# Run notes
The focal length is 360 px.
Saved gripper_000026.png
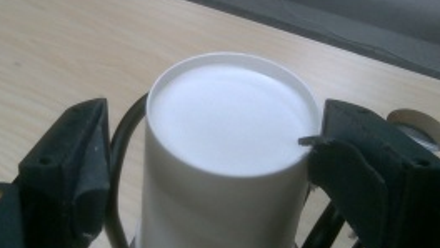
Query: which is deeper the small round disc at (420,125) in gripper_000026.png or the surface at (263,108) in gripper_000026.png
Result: The small round disc at (420,125) in gripper_000026.png.
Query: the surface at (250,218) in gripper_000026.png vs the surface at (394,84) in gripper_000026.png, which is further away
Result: The surface at (394,84) in gripper_000026.png.
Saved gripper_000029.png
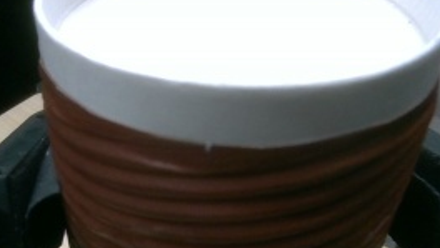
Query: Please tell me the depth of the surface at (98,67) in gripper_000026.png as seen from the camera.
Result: Around 35.8 cm.
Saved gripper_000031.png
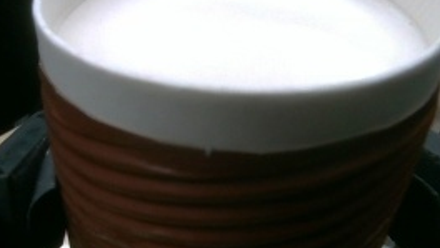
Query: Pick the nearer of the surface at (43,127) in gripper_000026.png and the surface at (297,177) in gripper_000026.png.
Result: The surface at (297,177) in gripper_000026.png.
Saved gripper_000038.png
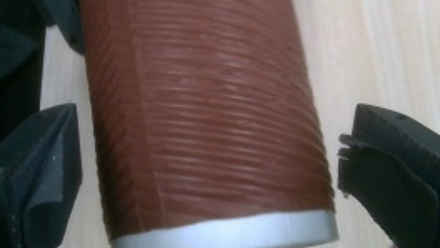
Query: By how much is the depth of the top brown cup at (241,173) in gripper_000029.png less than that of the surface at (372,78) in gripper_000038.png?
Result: 17.5 cm.
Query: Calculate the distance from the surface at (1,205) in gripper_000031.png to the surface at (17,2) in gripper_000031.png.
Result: Around 124.2 cm.
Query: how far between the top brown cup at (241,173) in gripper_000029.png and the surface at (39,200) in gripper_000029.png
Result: Around 4.3 cm.
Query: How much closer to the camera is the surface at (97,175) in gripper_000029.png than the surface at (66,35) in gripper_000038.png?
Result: 7.5 cm.
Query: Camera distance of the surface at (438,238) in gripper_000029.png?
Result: Around 7.7 cm.
